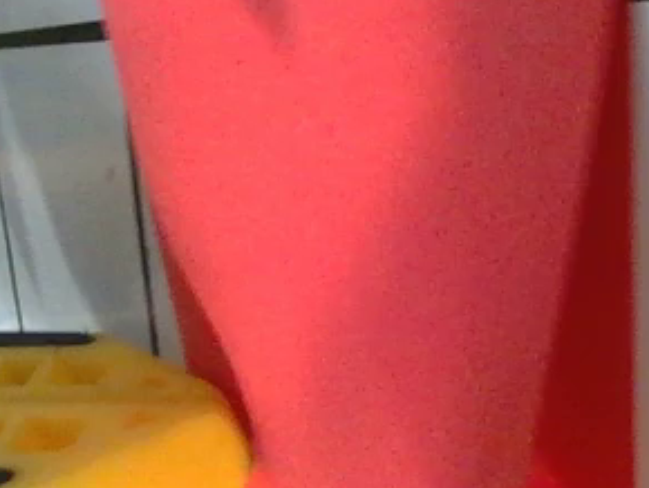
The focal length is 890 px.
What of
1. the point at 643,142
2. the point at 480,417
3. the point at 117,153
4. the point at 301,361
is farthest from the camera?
the point at 117,153

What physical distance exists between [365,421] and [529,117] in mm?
53

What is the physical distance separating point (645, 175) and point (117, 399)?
0.100 m

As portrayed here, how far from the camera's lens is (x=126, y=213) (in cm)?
18.2

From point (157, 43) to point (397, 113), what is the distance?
58 millimetres

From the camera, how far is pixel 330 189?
0.116 metres

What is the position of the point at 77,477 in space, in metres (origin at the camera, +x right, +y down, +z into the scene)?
(-0.036, 0.034, 0.130)

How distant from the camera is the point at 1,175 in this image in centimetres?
25.4

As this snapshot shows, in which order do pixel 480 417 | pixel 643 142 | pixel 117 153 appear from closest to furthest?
1. pixel 643 142
2. pixel 480 417
3. pixel 117 153

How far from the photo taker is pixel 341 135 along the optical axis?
0.364 feet

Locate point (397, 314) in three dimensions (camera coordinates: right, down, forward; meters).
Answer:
(0.009, 0.009, 0.110)

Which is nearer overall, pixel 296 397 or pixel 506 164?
pixel 506 164

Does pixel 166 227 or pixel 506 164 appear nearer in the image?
pixel 506 164

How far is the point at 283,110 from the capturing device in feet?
0.396

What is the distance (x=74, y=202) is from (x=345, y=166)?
4.48 inches

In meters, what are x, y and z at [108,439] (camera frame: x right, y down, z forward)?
(-0.033, 0.030, 0.138)

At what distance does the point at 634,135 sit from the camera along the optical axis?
0.079 meters

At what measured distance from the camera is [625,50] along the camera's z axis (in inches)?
3.07

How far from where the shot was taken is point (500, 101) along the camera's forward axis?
0.088m

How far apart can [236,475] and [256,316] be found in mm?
29

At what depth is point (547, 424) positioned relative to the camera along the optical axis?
0.307ft

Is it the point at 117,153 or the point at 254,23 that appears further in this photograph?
the point at 117,153

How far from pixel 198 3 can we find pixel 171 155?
0.089ft
